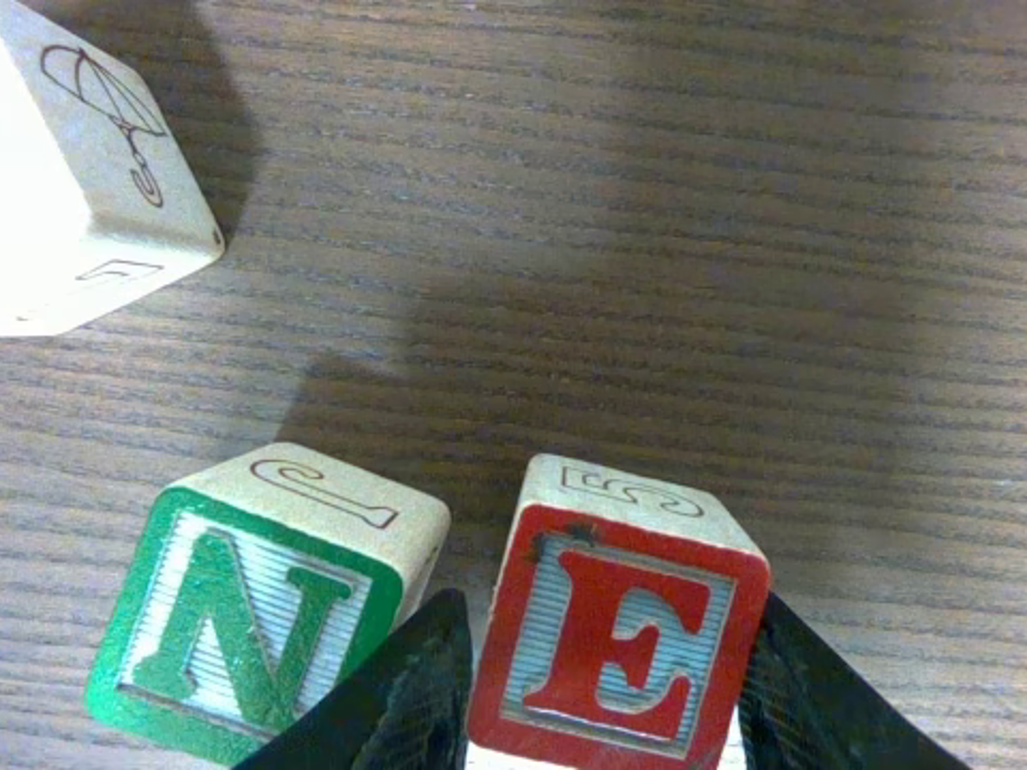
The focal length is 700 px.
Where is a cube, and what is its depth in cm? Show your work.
Pixel: (632, 580)
Endpoints: (494, 594), (748, 656)
Size in the image = √((748 - 494)² + (656 - 594)²) = 261 px
Actual size ≈ 3.0 cm
Depth = focal length · actual size / size in the image = 700 · 3.0 / 261 = 8.0 cm
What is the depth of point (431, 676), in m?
0.078
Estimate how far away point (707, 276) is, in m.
0.106
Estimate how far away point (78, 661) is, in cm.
10.7
